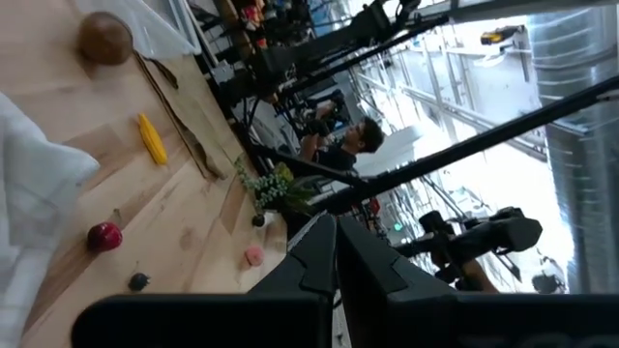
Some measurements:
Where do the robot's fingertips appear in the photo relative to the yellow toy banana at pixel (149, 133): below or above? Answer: Below.
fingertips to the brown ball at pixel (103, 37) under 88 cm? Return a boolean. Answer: True
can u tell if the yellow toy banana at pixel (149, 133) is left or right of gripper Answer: Left.
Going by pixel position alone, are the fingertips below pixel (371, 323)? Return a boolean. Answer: False.
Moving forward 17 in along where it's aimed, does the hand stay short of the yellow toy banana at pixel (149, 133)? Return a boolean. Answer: False
